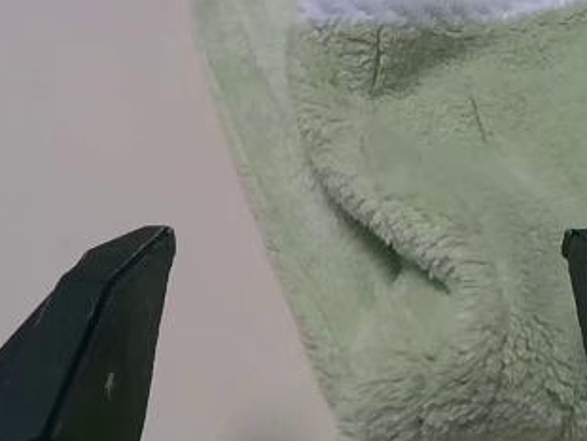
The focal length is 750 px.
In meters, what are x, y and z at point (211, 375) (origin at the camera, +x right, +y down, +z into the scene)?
(-0.018, 0.034, 0.167)

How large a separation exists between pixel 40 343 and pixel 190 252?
10.9cm

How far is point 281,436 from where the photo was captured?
0.513 feet

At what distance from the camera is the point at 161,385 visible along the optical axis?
6.49 inches

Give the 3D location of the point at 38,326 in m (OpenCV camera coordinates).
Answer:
(-0.030, 0.012, 0.088)

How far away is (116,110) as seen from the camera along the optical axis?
0.239 m

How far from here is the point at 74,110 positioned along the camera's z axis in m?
0.239

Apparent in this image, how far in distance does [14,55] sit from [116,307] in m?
0.198

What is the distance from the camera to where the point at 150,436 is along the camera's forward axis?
0.156 m

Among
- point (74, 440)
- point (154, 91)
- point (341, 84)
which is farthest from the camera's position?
point (154, 91)

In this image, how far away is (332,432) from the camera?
0.157 m

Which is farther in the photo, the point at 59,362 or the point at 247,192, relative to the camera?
the point at 247,192

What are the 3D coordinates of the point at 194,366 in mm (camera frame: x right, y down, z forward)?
(-22, 33, 169)

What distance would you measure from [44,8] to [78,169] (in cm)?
10.4

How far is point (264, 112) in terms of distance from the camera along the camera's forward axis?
0.728 feet

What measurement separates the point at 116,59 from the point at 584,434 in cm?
19.8

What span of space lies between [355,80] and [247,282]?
2.23 inches

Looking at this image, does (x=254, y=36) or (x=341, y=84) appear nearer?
(x=341, y=84)

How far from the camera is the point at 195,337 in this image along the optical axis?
175 mm

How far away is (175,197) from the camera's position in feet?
0.687

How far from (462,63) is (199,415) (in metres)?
0.107

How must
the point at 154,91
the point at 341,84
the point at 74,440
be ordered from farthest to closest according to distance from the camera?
the point at 154,91, the point at 341,84, the point at 74,440
